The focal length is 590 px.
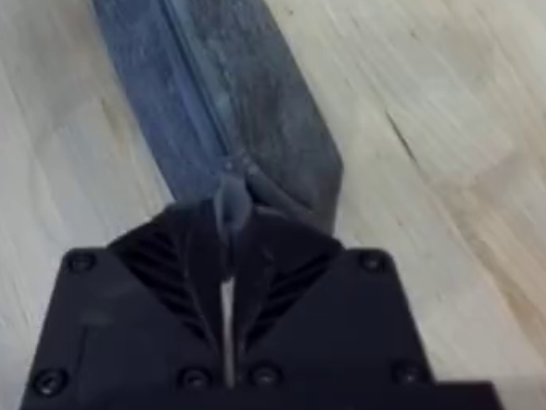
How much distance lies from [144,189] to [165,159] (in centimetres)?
5.5

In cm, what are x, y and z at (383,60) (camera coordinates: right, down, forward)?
(5.8, -7.8, 31.5)

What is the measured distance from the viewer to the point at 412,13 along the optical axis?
319mm

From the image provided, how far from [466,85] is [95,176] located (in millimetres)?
203

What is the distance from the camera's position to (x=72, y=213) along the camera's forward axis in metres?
0.316

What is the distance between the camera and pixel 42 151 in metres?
0.326

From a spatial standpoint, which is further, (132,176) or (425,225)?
(132,176)

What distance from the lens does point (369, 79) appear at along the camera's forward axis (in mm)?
313

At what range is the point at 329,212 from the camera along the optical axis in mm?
274

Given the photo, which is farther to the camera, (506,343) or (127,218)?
(127,218)

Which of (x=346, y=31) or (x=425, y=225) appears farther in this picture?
(x=346, y=31)

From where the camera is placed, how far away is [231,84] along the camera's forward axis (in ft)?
0.764

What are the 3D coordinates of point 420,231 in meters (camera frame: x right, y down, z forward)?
(0.071, 0.013, 0.294)

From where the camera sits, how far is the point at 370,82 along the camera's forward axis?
0.313 m

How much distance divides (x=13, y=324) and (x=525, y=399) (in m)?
0.252

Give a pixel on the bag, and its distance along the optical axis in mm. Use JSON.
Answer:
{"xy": [202, 53], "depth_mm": 231}

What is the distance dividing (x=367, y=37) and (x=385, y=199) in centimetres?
9.0

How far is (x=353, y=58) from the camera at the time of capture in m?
0.317
